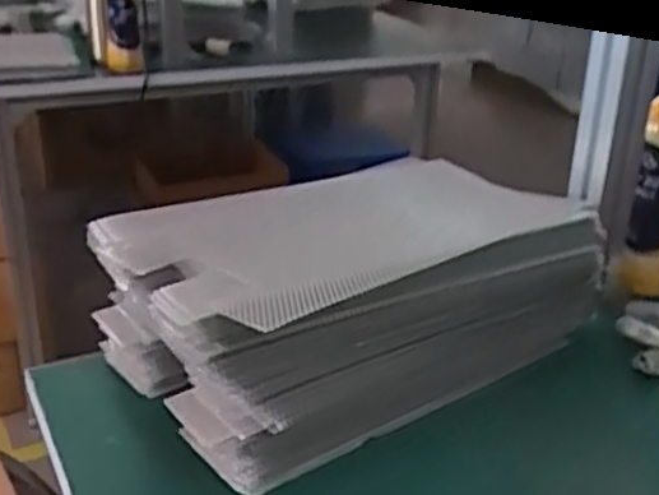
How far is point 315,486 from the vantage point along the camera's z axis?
0.58 metres

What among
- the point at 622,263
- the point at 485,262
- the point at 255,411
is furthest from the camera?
the point at 622,263

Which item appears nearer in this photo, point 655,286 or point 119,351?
point 119,351

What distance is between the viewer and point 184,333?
521 mm

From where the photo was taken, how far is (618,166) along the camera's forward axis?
0.73 m

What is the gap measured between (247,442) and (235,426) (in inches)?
0.56

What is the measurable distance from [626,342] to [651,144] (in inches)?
7.38

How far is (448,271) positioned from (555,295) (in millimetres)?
123

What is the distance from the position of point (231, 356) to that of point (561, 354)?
34.2 cm

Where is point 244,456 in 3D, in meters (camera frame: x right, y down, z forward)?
(-0.055, 0.135, 0.552)

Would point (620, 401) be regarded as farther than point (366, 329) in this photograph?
Yes

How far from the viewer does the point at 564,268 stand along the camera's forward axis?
0.67 metres

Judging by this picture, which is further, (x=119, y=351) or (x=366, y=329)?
(x=119, y=351)

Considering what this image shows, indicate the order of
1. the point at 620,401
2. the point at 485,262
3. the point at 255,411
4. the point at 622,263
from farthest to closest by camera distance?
the point at 622,263
the point at 620,401
the point at 485,262
the point at 255,411

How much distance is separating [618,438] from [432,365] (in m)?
0.17

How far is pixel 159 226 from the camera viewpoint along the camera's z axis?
0.69 metres

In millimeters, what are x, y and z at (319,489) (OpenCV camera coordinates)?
(-7, 166, 583)

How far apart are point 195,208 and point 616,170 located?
1.193 feet

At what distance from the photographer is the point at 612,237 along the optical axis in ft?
2.51

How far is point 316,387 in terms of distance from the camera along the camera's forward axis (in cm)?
56.4

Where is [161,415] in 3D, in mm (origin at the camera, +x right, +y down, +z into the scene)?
(-118, 117, 599)

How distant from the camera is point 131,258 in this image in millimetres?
628

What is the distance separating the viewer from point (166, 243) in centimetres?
71.4
